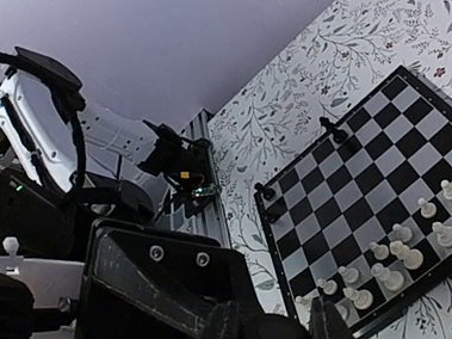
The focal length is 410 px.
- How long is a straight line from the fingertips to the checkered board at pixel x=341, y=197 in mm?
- The fingertips are 384 mm from the checkered board at pixel x=341, y=197.
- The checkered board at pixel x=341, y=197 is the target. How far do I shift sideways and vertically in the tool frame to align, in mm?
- The alignment correction needed for the checkered board at pixel x=341, y=197 in gripper coordinates is 86 mm to the right and 202 mm down.
